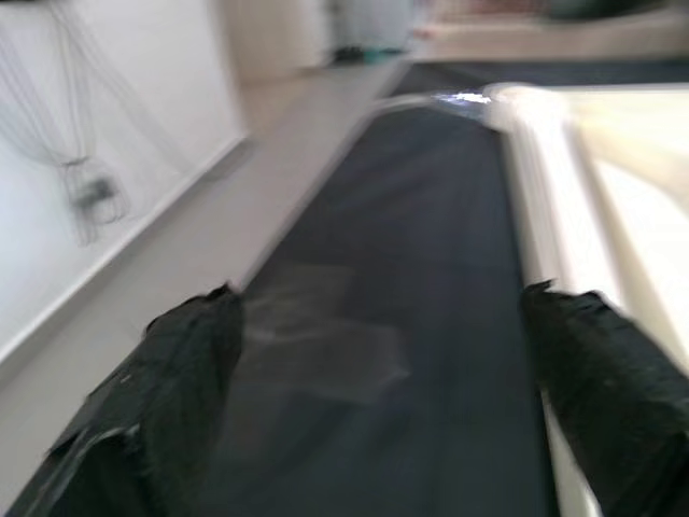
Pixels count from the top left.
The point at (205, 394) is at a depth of 7.8 centimeters.
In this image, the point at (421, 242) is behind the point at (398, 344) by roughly 7.3 centimeters.
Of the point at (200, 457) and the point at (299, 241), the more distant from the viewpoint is the point at (299, 241).
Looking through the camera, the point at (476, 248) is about 30.8 centimeters away.
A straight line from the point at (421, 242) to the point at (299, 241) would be 9.1 centimeters long.
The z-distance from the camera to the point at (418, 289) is 28.0 centimeters.
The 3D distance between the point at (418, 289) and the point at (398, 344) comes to 4.8 centimeters.
